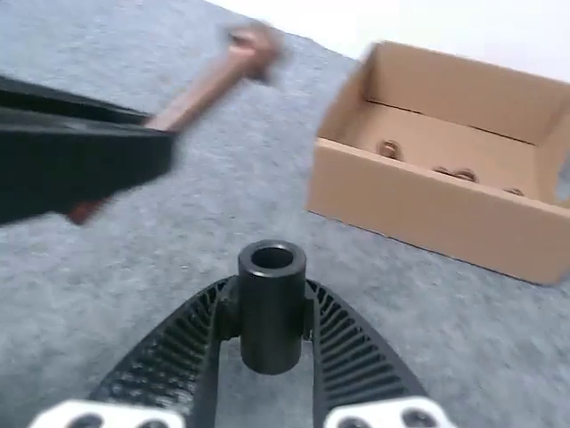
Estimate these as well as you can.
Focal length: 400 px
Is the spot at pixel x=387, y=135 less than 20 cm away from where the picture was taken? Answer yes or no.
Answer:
No
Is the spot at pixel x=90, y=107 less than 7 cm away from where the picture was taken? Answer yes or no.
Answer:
No
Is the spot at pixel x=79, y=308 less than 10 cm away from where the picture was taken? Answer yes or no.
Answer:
No
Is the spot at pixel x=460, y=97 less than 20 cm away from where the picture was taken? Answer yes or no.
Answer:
No
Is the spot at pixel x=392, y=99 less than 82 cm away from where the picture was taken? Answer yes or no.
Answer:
Yes
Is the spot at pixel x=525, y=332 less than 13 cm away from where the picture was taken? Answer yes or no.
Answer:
No
